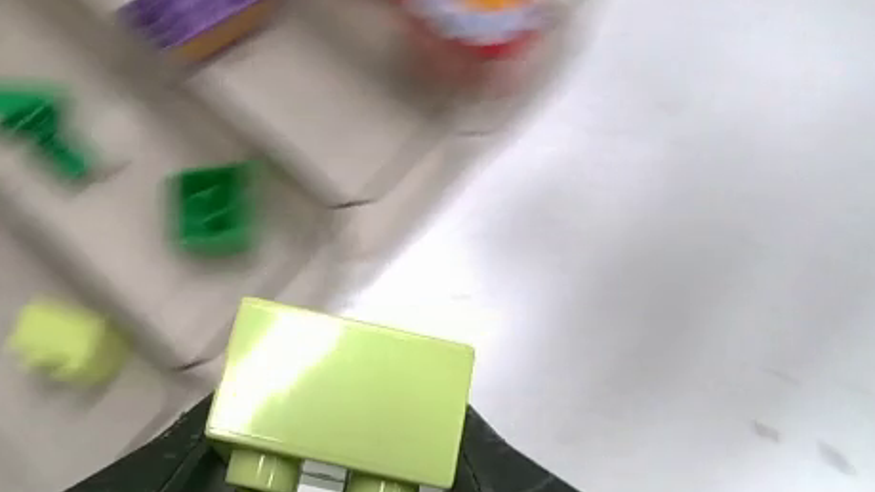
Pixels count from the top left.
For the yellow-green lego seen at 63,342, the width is 4.2 centimeters.
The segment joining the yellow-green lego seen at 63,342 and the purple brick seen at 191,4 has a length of 15.8 centimeters.
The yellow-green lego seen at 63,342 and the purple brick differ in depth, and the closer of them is the yellow-green lego.
